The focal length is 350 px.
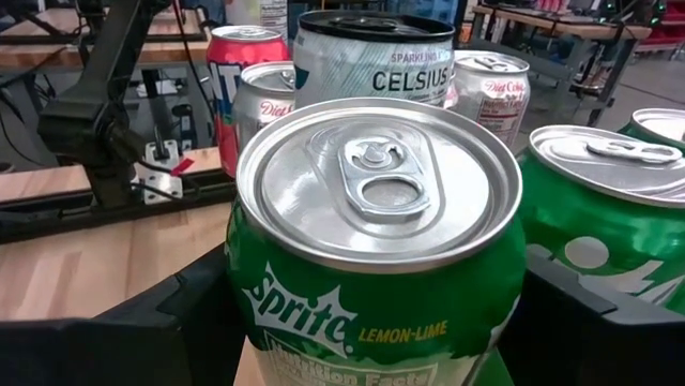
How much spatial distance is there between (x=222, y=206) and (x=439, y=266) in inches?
19.62

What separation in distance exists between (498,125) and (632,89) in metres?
4.600

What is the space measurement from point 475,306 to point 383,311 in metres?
0.018

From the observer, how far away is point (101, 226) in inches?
18.38

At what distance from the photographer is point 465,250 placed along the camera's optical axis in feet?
0.199

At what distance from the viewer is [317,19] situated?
0.401 ft

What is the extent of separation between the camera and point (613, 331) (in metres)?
0.056

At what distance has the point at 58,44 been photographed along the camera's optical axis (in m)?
1.237

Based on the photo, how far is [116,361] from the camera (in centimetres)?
4.4

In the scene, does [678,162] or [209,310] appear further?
[678,162]

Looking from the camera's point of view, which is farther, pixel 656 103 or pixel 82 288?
pixel 656 103

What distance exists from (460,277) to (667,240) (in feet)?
0.270

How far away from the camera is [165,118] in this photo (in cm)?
216.7

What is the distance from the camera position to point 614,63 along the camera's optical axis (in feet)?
9.383

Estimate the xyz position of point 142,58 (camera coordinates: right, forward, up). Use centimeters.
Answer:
(-71.1, 124.1, 47.1)

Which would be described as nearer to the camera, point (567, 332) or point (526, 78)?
point (567, 332)

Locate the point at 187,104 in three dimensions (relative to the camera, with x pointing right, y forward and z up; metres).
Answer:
(-0.994, 2.259, 0.552)

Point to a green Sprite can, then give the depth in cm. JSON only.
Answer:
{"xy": [375, 290], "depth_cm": 6.1}
